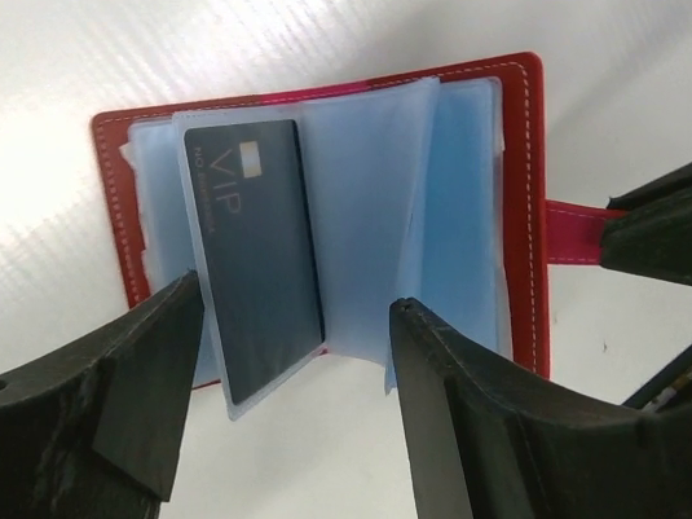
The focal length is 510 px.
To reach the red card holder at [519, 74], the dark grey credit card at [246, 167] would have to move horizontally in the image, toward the right.
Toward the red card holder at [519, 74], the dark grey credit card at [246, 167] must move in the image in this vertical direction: up.
